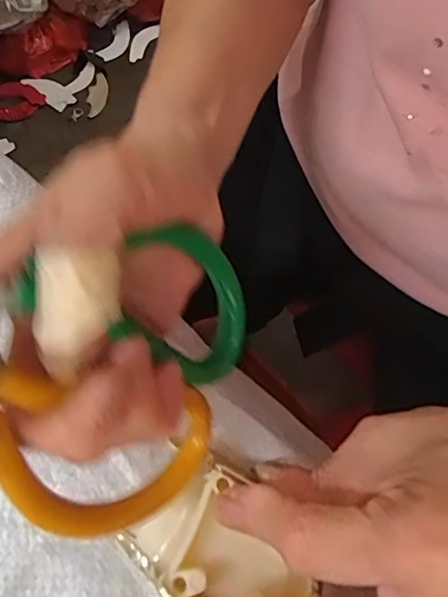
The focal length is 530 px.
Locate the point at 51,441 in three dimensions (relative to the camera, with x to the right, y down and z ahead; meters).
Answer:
(-0.052, 0.038, 0.166)

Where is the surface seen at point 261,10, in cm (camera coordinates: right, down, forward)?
(1.9, -14.1, 23.5)

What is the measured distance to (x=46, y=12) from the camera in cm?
90.4

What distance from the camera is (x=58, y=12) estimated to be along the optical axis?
938mm

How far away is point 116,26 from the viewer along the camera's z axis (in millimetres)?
1037

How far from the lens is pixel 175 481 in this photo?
214 millimetres

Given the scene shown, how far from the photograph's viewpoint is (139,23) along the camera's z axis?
1.057 meters

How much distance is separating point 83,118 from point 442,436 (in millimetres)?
963

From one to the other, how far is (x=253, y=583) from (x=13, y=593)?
89 mm

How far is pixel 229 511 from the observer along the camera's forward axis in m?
0.219

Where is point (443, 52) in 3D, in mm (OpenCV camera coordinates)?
(81, -94, 196)

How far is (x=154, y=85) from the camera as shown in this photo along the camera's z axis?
213 millimetres

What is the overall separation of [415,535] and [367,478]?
4.2cm

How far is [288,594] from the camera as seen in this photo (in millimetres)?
235

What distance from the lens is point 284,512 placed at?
20.0cm
